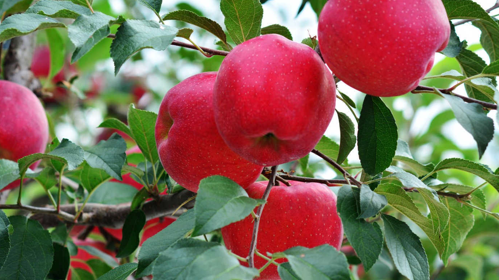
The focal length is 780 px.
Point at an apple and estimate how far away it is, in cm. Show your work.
Location: (273, 100)
Edge pixels: (267, 165), (278, 35)
Size in pixels = sqrt((278 - 267)^2 + (165 - 35)^2) = 130 px
True size ≈ 8.6 cm
Depth = focal length * true size / size in pixels = 780 * 8.6 / 130 = 51.6 cm
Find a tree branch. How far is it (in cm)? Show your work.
Location: (449, 92)
Edge pixels: (416, 87), (497, 106)
Size in pixels = sqrt((497 - 416)^2 + (106 - 87)^2) = 83 px
True size ≈ 5.8 cm
Depth = focal length * true size / size in pixels = 780 * 5.8 / 83 = 54.5 cm
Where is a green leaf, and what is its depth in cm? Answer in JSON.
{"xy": [18, 28], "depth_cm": 50.1}
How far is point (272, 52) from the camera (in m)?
0.516
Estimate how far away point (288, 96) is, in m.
0.504
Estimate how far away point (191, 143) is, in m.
0.554
